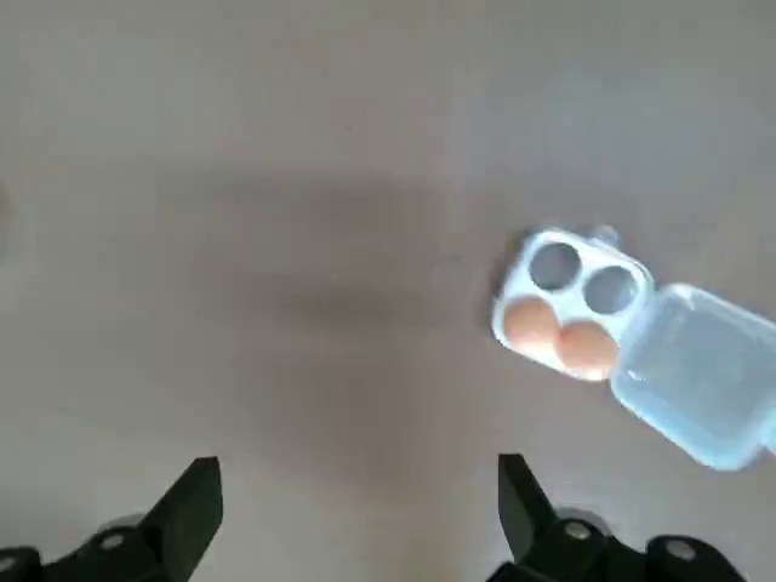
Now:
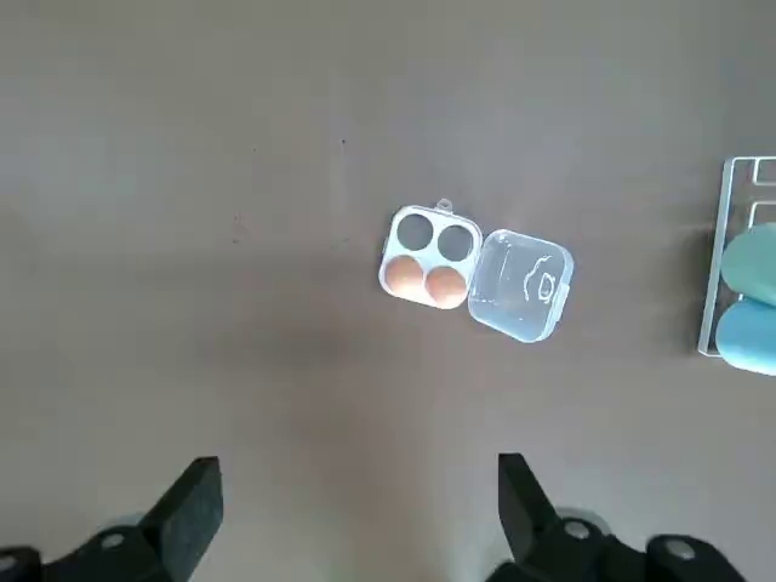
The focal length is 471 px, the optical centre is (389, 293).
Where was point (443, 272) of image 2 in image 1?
[585, 328]
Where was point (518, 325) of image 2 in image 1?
[693, 433]
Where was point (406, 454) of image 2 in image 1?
[483, 534]
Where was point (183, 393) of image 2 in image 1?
[219, 413]
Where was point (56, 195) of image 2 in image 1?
[90, 149]
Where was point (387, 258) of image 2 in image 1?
[509, 297]
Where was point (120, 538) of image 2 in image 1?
on the gripper
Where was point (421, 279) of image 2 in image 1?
[553, 335]
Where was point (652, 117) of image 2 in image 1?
out of view
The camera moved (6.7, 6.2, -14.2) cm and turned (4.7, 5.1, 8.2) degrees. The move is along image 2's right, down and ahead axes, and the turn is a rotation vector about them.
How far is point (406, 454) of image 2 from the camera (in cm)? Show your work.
Match in image 1: (483, 534)
Lens distortion: small
Without the rotation = (483, 534) rotated by (-4.7, -5.1, -8.2) degrees = (480, 566)
Shift in y = 566 - 454 = 112 px
Pixels from centre = 566 - 293 = 273 px
Depth = (focal length · move down - pixels from centre · move ahead) / shift = (471 · 6.2 - 273 · (-14.2)) / 112 = (2920.2 - (-3876.6)) / 112 = 6796.8 / 112 = 60.7 cm
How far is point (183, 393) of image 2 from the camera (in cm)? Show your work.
Match in image 1: (219, 413)
Lens distortion: small
Without the rotation = (219, 413) rotated by (-4.7, -5.1, -8.2) degrees = (188, 488)
Shift in y = 488 - 393 = 95 px
Pixels from centre = 488 - 293 = 195 px
Depth = (focal length · move down - pixels from centre · move ahead) / shift = (471 · 6.2 - 195 · (-14.2)) / 95 = (2920.2 - (-2769)) / 95 = 5689.2 / 95 = 59.9 cm
